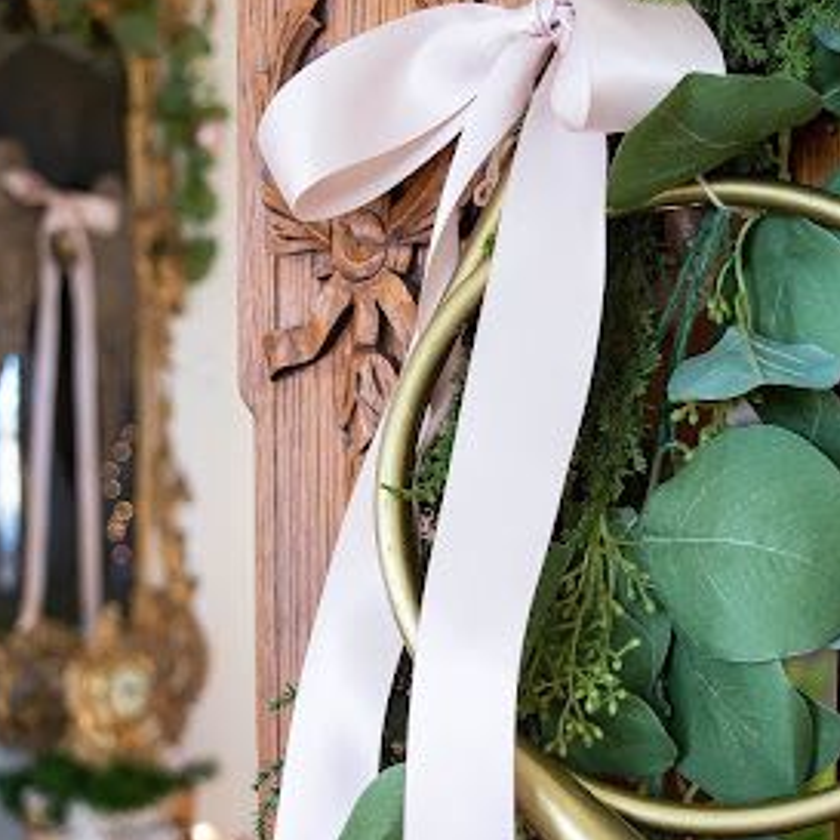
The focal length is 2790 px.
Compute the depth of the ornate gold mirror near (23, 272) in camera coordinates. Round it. 3.29 m
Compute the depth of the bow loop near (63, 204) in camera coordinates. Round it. 3.31 m
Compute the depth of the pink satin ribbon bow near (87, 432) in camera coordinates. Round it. 3.35 m
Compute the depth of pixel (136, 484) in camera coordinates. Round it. 3.43 m
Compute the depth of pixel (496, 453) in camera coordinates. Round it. 1.48 m
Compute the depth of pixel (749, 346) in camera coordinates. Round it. 1.50 m
